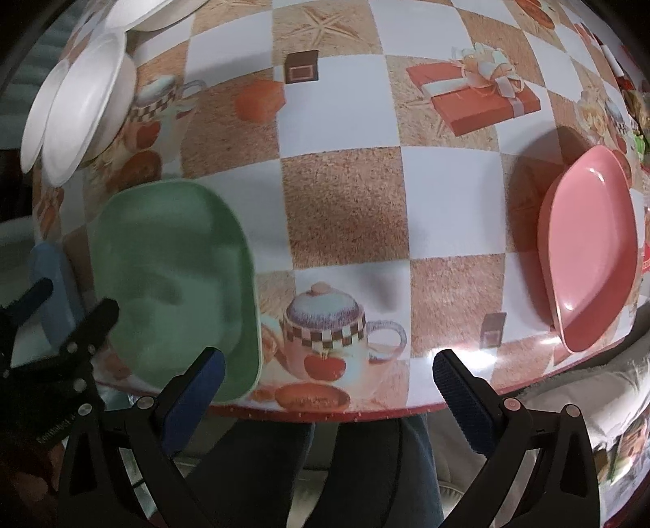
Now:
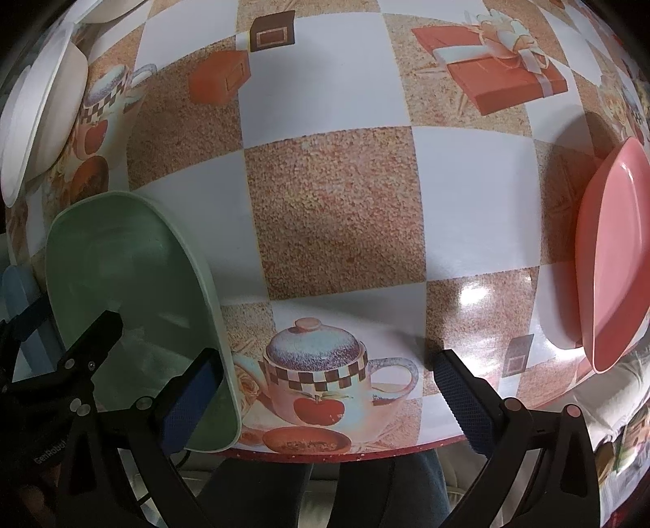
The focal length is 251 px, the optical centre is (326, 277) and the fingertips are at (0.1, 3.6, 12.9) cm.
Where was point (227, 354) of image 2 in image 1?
[258, 310]
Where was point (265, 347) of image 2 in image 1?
[286, 308]
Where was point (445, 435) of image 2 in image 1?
[431, 400]
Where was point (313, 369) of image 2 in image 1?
[322, 328]
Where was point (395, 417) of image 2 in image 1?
[387, 376]
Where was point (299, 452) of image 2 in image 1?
[305, 409]
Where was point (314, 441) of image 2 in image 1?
[319, 397]
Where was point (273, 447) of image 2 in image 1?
[283, 403]
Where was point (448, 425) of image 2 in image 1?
[434, 390]
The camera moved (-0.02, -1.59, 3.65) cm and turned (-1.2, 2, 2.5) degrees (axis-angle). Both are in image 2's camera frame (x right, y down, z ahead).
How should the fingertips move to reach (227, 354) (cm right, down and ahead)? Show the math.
Match in image 1: (258, 310)
Lens distortion: too large to triangulate
Depth: about 9.9 cm
Right of the camera: about -4.3 cm
Down from the camera: about 3.3 cm
From the fingertips = (right, down, depth) - fingertips = (-4.3, 3.3, 9.9) - (0.1, 3.6, 12.9) = (-4.4, -0.3, -3.0) cm
Between the fingers? maybe
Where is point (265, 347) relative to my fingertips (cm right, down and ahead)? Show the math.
Match in image 1: (286, 308)
Lens distortion: small
Without the rotation = (286, 308) rotated by (1.2, -2, -2.5) degrees = (278, 305)
Parallax in y = 305 - 347 = -42 px
Pixels from centre = 305 - 277 = 28 px
Depth = (focal length * move down - pixels from centre * move ahead) / parallax = (251 * (-1.59) - 28 * 3.65) / (-42) = (-399.09 - 102.2) / (-42) = -501.29 / (-42) = 11.9 cm
Right of the camera: about -3.0 cm
Down from the camera: about 3.5 cm
From the fingertips = (right, down, depth) - fingertips = (-3.0, 3.5, 11.9) - (0.1, 3.6, 12.9) = (-3.1, -0.1, -1.0) cm
Between the fingers? maybe
